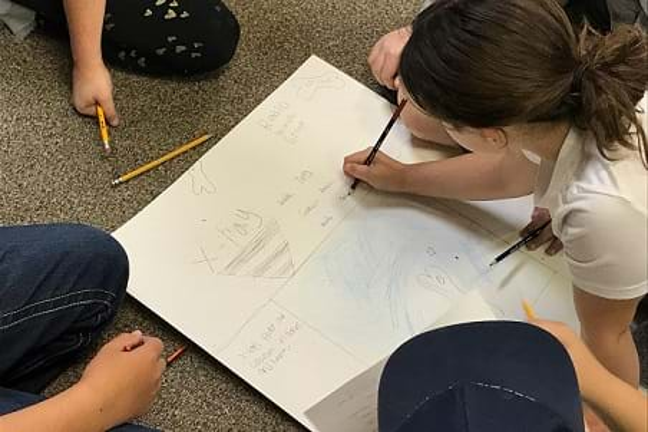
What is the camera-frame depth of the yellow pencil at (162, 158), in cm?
107.5
